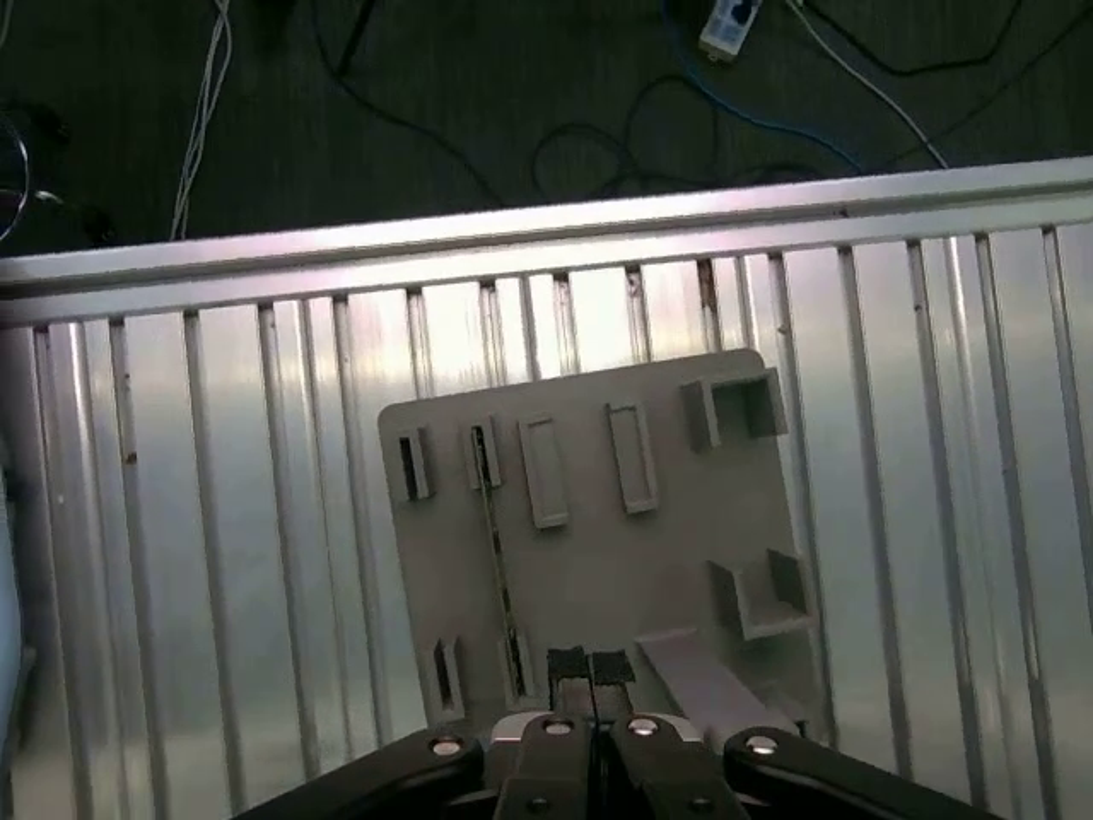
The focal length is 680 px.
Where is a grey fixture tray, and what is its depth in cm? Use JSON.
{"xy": [632, 479], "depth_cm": 34.7}
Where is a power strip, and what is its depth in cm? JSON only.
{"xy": [730, 38], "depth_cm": 119.7}
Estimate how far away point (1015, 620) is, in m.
0.37
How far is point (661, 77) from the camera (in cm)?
121.4
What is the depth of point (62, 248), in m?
1.17
